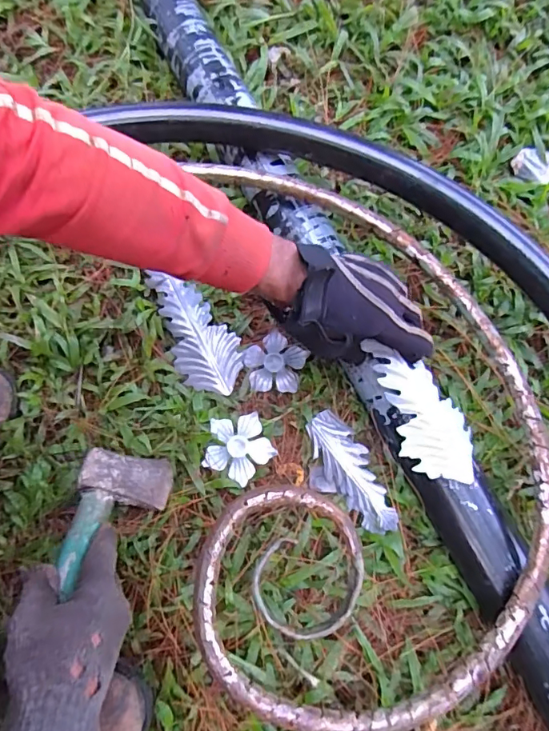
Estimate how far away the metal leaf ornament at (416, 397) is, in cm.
49.8
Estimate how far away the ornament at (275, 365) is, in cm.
57.8
